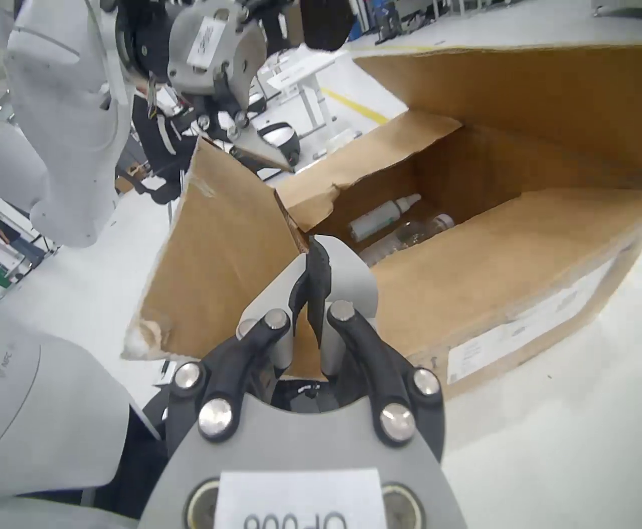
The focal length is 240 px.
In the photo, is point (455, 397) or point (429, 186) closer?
point (455, 397)

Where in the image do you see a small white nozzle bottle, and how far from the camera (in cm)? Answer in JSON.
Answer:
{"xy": [383, 215], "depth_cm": 40.7}

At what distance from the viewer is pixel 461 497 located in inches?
7.51

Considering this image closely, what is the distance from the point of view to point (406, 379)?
6.9 cm

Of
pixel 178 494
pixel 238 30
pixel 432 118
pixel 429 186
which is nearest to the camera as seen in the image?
pixel 178 494

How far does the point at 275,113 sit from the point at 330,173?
4.177 m

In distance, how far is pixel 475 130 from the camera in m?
0.256

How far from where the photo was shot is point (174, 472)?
0.049 metres

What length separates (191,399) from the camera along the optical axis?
0.205ft

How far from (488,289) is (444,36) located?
4.483 m

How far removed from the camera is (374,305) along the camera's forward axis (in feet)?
0.314

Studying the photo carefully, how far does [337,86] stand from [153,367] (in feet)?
13.004

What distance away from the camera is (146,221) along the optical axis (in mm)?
2971

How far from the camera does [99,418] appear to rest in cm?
31.8

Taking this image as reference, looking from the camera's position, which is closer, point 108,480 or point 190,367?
point 190,367

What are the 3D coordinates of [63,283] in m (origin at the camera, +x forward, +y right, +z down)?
(2.831, -3.089, 0.315)

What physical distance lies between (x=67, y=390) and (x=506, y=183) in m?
0.584

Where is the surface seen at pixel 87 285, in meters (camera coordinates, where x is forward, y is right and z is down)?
(2.522, -2.448, 0.299)
